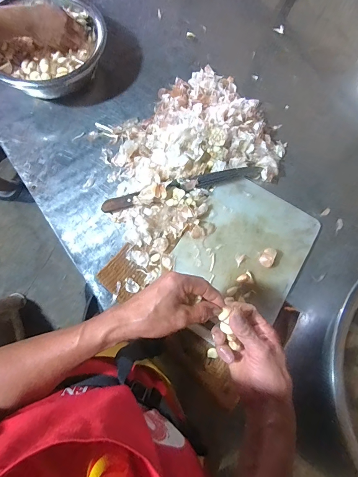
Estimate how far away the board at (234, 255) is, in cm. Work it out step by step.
Edges: (179, 241), (285, 301)
Physical span ≈ 25.2 cm
Span in pixels = √((285 - 179)² + (301 - 241)²) = 122 px
Focal length ≈ 300 px
Depth = focal length × physical span / span in pixels = 300 × 25.2 / 122 = 62.0 cm
